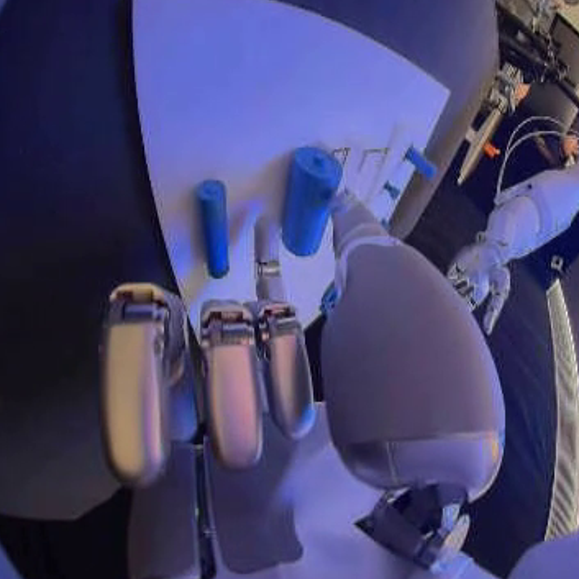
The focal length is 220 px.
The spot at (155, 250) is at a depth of 11 cm.
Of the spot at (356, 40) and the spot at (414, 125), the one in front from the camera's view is the spot at (356, 40).
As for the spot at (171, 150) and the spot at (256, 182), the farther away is the spot at (256, 182).
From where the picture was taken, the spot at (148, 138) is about 7 cm away.
